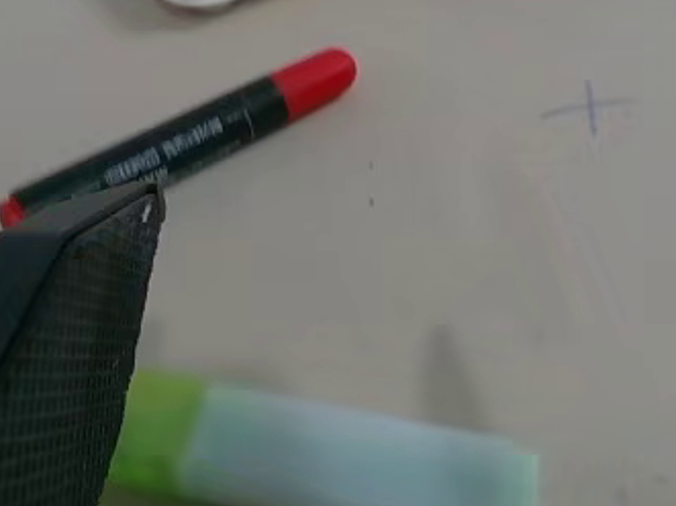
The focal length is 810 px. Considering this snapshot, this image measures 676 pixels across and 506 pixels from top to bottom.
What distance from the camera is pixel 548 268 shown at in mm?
212

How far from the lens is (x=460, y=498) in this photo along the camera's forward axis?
0.529 ft

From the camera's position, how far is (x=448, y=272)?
8.40 inches

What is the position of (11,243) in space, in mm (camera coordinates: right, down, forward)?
(-30, -1, 76)

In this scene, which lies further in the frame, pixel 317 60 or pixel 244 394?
pixel 317 60

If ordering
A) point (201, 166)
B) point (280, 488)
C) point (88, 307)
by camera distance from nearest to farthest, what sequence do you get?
point (88, 307), point (280, 488), point (201, 166)

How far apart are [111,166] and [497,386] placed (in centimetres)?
12.4

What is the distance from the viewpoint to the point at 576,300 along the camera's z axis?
0.205 m

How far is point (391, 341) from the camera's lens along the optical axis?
0.201 meters

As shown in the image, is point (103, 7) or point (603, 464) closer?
point (603, 464)

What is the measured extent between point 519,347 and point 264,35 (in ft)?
0.506

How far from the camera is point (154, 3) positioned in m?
0.303

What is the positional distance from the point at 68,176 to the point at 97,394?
0.159m

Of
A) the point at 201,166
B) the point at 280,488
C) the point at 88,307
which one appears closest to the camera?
the point at 88,307

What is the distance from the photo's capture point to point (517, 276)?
21.2 cm

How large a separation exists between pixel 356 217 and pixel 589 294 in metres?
0.067

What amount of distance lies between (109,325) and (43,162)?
0.601 feet

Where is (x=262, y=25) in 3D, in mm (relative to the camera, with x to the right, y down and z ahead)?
(-28, -84, 291)

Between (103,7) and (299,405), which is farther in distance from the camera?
(103,7)

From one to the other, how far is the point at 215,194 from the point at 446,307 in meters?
0.079

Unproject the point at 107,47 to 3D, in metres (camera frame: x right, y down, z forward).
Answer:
(-0.083, -0.074, 0.287)

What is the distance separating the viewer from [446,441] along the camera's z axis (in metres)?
0.170

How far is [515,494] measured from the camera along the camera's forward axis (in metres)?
0.160
